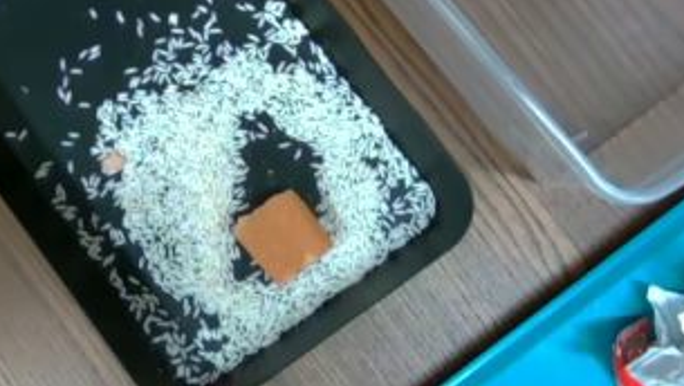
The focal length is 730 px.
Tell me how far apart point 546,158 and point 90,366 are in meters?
0.26

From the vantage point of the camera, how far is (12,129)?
1.240 feet

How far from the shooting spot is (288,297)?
1.266ft

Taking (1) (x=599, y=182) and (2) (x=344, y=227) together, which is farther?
(2) (x=344, y=227)

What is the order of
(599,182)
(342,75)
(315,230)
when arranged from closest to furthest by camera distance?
(599,182), (315,230), (342,75)

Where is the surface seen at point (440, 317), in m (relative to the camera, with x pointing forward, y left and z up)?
(0.396, -0.050, -0.065)

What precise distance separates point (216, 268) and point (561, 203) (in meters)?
0.18

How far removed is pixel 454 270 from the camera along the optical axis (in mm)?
397

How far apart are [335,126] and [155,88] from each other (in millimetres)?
98

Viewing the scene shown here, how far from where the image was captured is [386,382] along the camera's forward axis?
39.3 cm

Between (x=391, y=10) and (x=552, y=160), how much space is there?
113 millimetres

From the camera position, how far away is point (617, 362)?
39.0 centimetres

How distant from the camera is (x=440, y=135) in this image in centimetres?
39.9

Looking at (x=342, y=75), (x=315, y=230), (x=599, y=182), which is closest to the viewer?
(x=599, y=182)

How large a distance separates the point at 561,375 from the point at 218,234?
0.19 meters

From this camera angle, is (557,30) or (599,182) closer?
(599,182)

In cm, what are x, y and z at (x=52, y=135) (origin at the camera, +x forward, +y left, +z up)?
(37.9, 15.7, 3.2)

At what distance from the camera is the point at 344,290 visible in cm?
38.8

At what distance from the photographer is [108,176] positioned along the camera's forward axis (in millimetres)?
380

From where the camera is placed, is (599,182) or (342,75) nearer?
(599,182)

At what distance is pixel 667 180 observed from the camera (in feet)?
1.01

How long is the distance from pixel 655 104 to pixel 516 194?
82 mm

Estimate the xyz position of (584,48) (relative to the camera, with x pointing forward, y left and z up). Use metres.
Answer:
(0.405, -0.120, 0.073)
